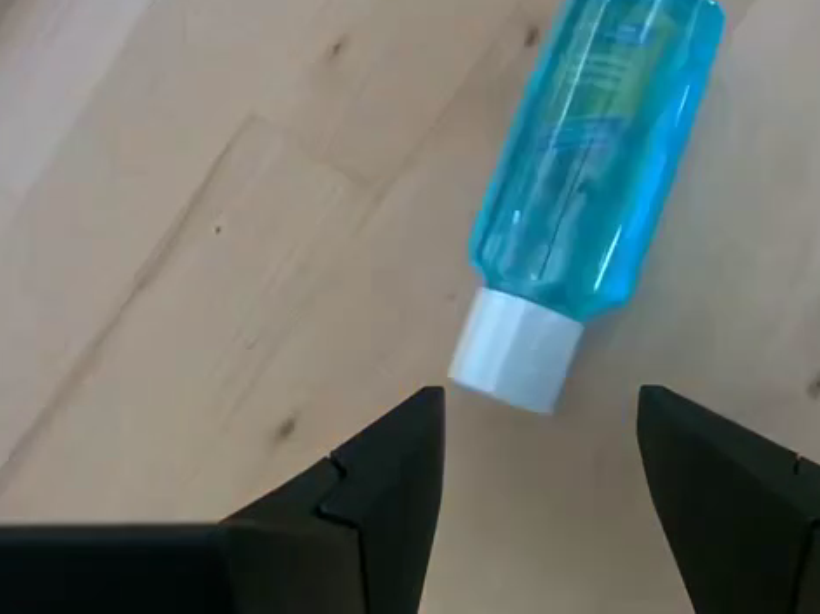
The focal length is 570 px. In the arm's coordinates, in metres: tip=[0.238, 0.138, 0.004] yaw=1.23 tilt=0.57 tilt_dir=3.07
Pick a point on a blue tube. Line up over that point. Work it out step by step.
Blue tube: pixel (598, 153)
Going straight down, the gripper lands at: (539, 404)
Gap right in the picture ≈ 0.013 m
Gap up in the picture ≈ 0.046 m
Picture right, in the arm's axes = (cos(yaw), sin(yaw)) = (cos(1.23), sin(1.23)) = (0.334, 0.942)
Picture up, in the arm's axes = (-sin(yaw), cos(yaw)) = (-0.942, 0.334)
Move = gap right × picture right + gap up × picture up = 0.013 × (0.334, 0.942) + 0.046 × (-0.942, 0.334) = (-0.039, 0.028) m
Goal = tip + move = (0.238, 0.138) + (-0.039, 0.028) = (0.199, 0.166) m
Length of the move = √((-0.039)² + 0.028²) = 0.048 m
Lined up already (within 0.02 m)? 0.048 ≥ 0.02, so no
